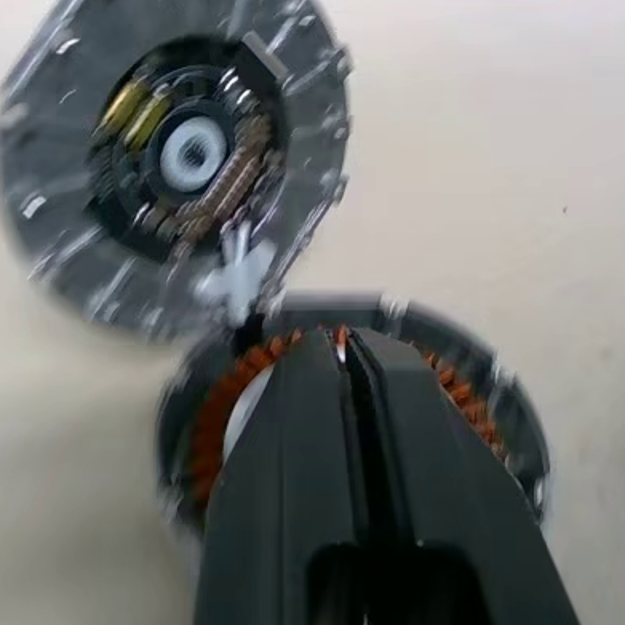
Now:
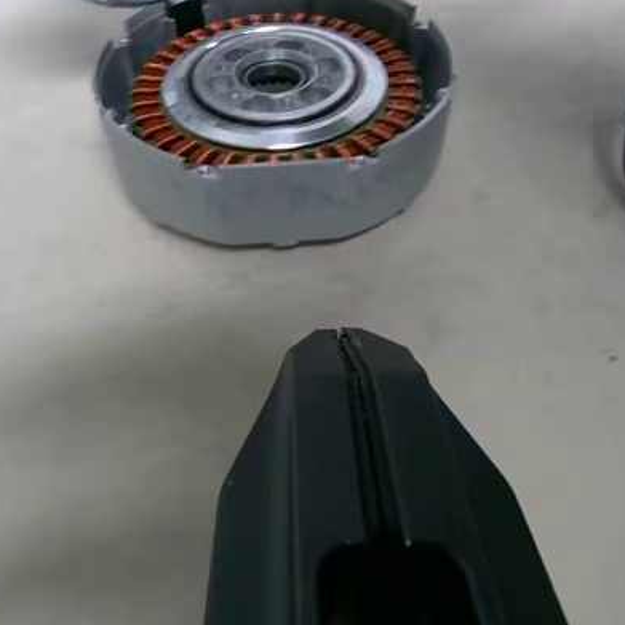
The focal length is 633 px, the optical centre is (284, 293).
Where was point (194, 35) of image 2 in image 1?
[254, 356]
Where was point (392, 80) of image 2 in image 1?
hidden
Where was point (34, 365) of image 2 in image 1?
out of view
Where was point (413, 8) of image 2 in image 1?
[493, 353]
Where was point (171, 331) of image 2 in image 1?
out of view
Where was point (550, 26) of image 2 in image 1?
[609, 320]
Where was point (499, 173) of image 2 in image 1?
[584, 541]
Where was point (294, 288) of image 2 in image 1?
out of view
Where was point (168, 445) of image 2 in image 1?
out of view
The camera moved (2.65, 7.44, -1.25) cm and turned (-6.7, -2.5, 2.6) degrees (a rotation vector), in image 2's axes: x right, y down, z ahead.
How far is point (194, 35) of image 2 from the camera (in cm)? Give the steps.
Same point in image 1: (254, 356)
Lens distortion: small
With the camera's turn undone = (254, 356) rotated by (6.7, 2.5, -2.6) degrees = (283, 282)
Parallax in y = 282 - 35 = 247 px
Pixels from centre = 282 - 293 = -11 px
Depth = (focal length × move down - pixels from centre × move ahead) / parallax = (633 × 7.44 - (-11) × (-1.25)) / 247 = (4709.52 - 13.75) / 247 = 4695.77 / 247 = 19.0 cm
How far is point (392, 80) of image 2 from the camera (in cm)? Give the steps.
Same point in image 1: hidden, so can't triangulate
Estimated depth ≈ 16.7 cm
